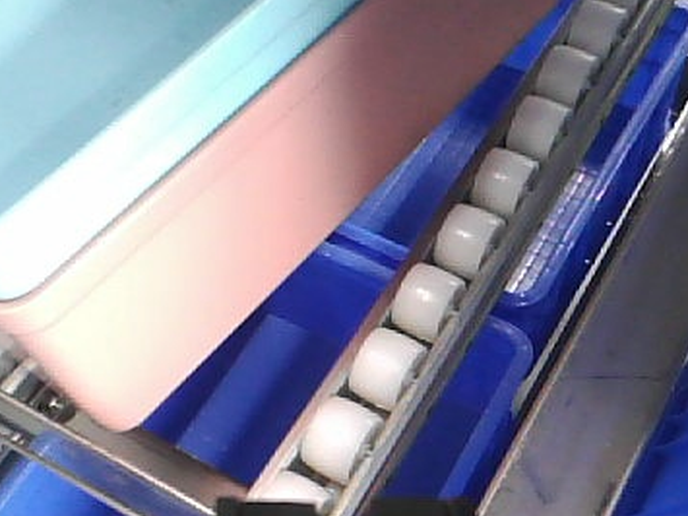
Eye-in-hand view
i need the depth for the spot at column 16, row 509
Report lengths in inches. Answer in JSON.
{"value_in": 31.9}
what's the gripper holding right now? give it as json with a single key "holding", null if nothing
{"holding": null}
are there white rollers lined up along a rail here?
yes, a row of white rollers runs diagonally along a rail.
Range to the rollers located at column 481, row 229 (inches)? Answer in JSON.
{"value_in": 16.4}
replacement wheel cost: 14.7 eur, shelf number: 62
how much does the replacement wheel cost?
14.7 eur
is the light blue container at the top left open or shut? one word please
open
